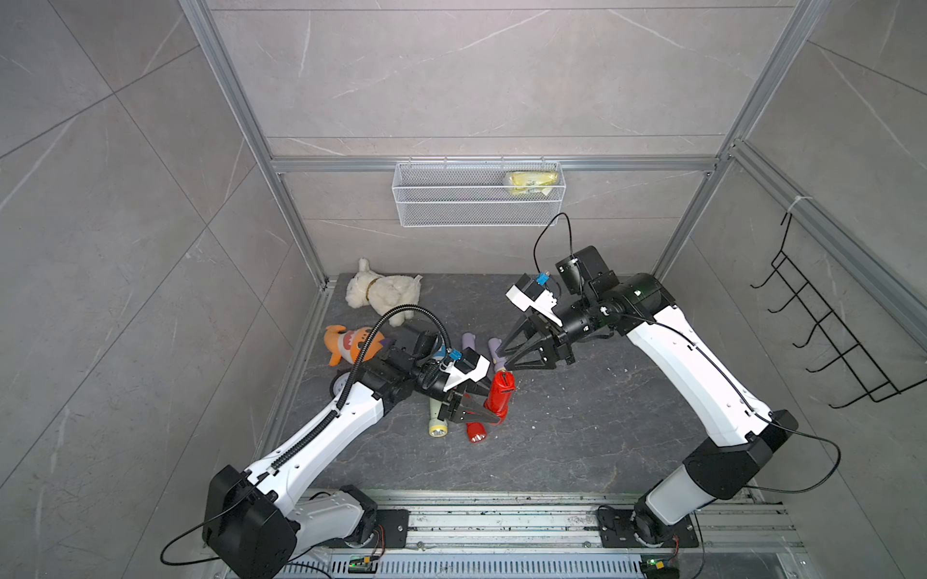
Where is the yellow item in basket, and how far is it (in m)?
(524, 182), 0.864 m
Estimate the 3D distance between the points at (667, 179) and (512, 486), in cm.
91.8
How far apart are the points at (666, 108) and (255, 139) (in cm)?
100.5
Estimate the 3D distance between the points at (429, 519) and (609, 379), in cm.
58.1
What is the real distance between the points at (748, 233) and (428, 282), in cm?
91.2
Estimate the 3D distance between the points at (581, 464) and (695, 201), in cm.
80.9
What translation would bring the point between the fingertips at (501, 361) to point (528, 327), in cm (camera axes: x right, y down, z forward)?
4.6, -5.3, 1.2
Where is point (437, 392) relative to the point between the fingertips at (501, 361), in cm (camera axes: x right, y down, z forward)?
-10.7, 6.0, 3.9
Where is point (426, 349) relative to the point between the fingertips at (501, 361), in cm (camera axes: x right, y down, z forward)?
-12.6, -1.5, 3.6
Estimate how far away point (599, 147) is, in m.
0.917
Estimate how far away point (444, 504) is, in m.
0.796
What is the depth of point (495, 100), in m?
0.827
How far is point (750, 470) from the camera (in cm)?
40.3
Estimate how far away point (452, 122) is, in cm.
86.8
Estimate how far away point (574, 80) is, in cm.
79.6
